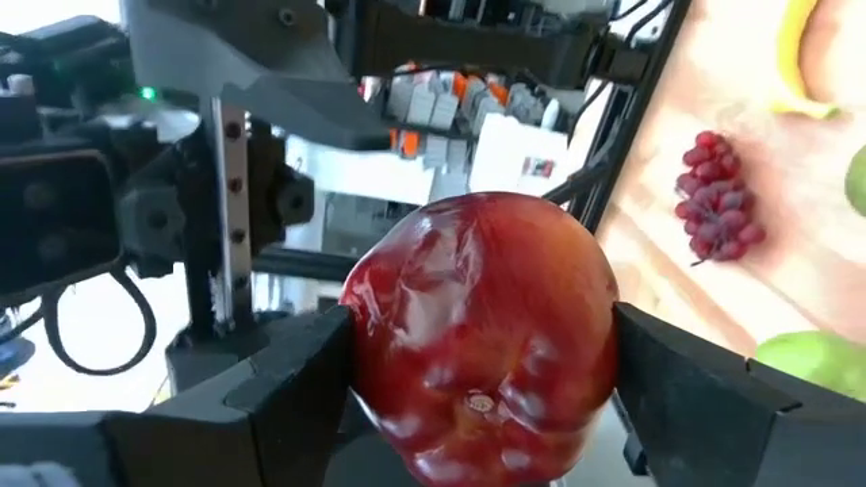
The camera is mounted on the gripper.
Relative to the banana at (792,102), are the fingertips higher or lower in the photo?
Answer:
Lower
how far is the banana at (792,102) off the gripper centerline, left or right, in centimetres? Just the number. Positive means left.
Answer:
-27.2
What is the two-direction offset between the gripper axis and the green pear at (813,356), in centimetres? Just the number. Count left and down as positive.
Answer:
(-22.5, 10.3)
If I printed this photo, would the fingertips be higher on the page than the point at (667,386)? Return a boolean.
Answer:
True
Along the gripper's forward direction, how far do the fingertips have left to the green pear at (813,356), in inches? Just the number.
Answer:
5.2
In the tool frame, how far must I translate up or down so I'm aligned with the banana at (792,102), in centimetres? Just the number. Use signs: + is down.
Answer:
-4.2
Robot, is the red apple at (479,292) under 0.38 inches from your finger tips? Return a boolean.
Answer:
False
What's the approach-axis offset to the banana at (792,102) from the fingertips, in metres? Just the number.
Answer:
0.266
